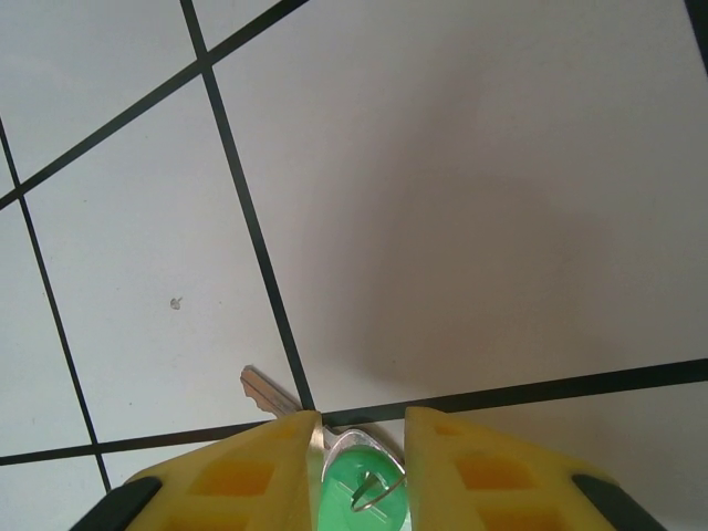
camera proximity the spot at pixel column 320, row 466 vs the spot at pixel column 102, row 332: spot at pixel column 320, row 466
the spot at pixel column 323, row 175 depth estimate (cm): 10.5
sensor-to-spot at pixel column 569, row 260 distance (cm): 8.4
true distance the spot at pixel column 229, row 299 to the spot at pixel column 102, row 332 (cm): 6.1
